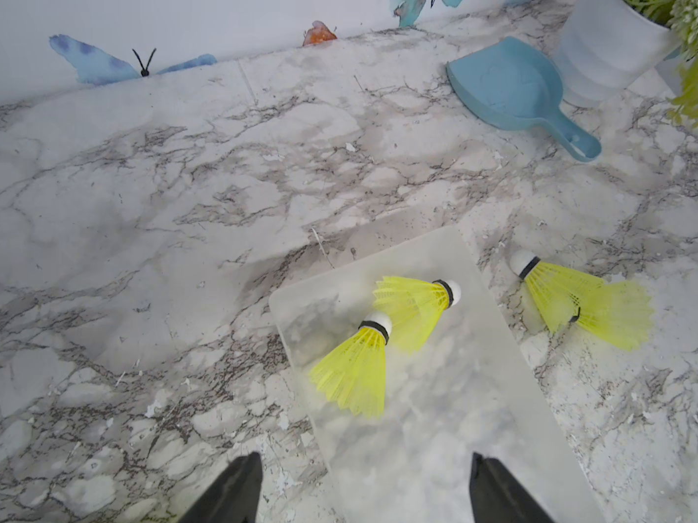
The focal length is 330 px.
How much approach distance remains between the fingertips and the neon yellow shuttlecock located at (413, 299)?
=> approx. 18 cm
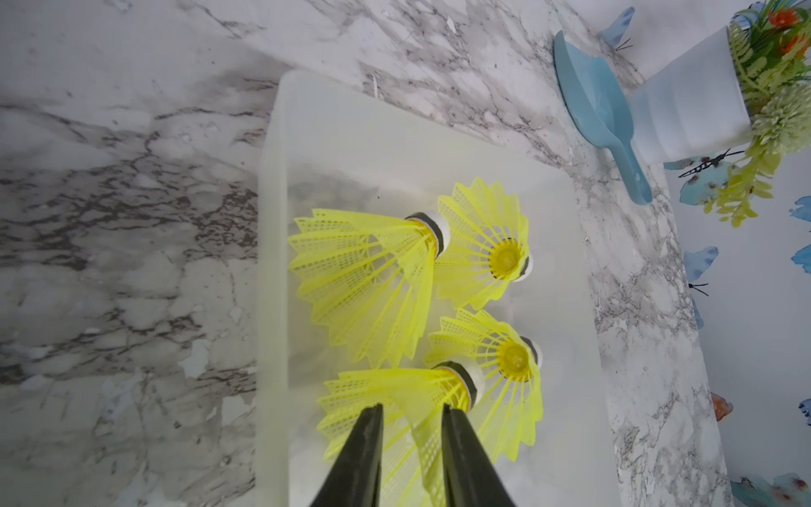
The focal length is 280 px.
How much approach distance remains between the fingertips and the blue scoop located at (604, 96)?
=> approx. 36 cm
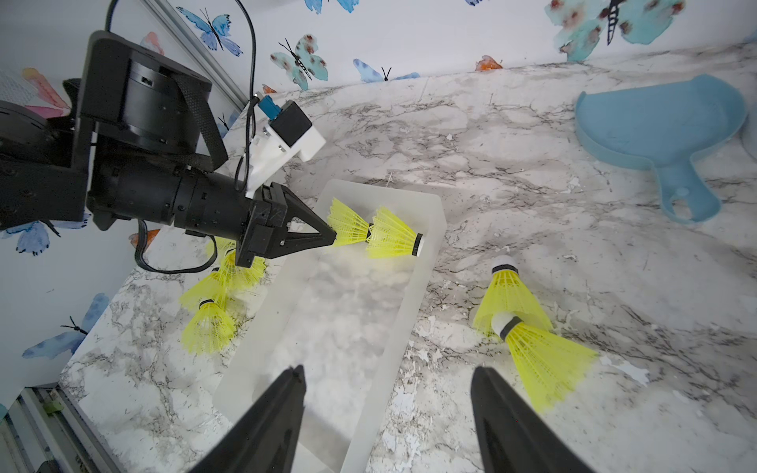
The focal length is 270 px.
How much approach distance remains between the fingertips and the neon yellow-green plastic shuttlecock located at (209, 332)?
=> approx. 21 cm
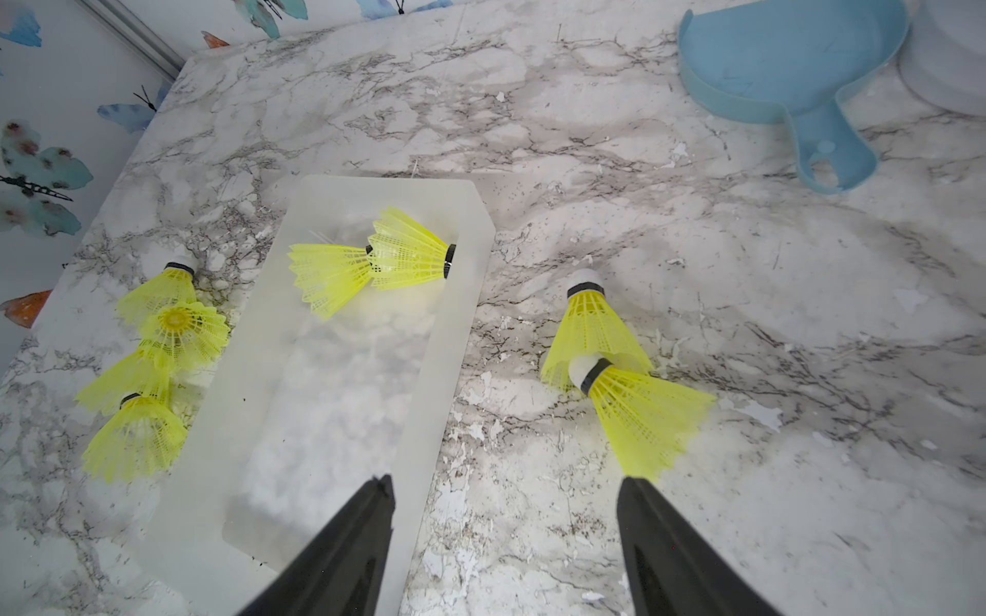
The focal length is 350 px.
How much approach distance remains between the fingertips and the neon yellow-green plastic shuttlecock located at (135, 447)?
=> approx. 15 cm
